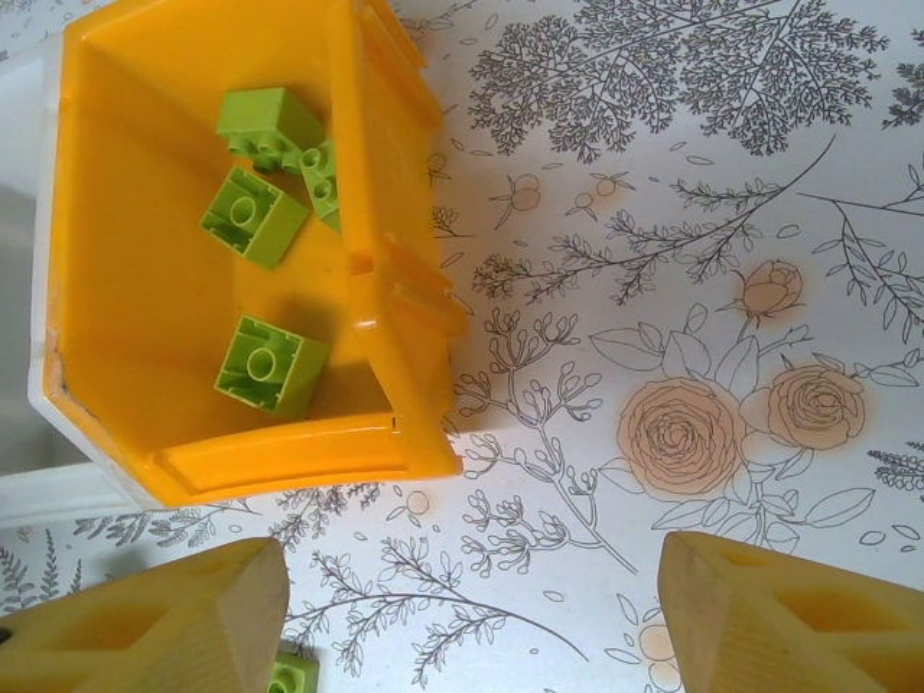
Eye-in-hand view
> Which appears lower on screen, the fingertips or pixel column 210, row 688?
Pixel column 210, row 688.
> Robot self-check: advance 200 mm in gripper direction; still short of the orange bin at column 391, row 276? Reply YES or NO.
NO.
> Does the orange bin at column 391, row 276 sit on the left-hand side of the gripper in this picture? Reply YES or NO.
YES.
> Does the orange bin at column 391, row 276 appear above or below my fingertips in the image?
Above.
